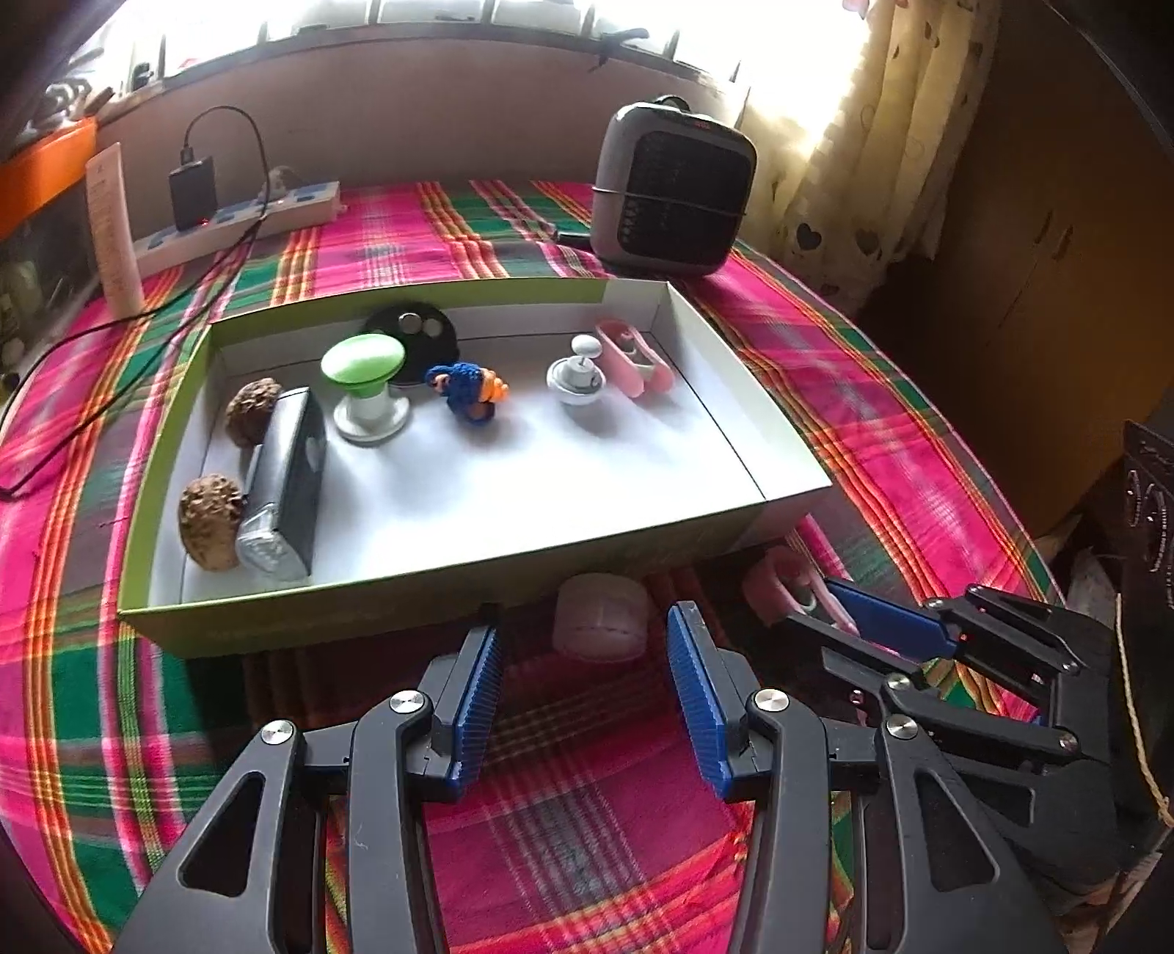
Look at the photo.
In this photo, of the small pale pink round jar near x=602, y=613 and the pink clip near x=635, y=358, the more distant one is the pink clip.
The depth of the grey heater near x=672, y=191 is 25.8cm.
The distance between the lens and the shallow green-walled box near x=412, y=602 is 11.2cm.
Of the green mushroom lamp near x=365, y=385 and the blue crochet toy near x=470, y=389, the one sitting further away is the blue crochet toy.
